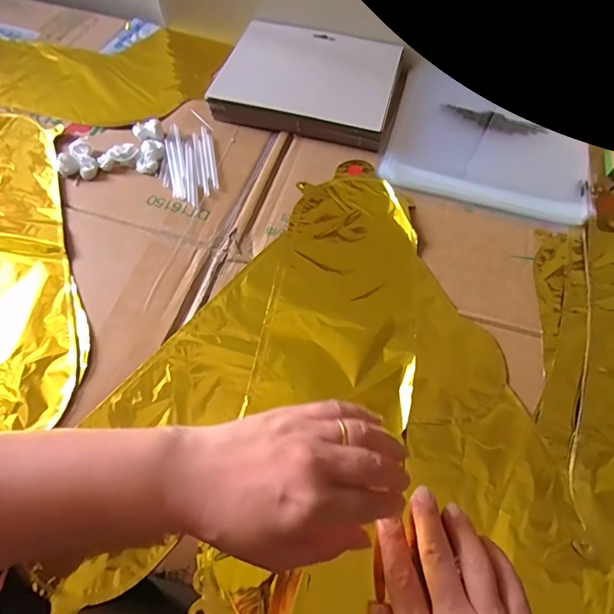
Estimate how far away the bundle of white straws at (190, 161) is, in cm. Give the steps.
Edge pixels: (195, 133), (195, 209)
True size: about 7.9 cm
Apparent size = 209 - 133 = 76 px
Focal length: about 440 px
Depth = focal length * true size / apparent size = 440 * 7.9 / 76 = 45.7 cm
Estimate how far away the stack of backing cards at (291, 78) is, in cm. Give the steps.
Edge pixels: (220, 68), (397, 103)
True size: about 20.9 cm
Apparent size = sqrt((397 - 220)^2 + (103 - 68)^2) = 180 px
Depth = focal length * true size / apparent size = 440 * 20.9 / 180 = 51.1 cm
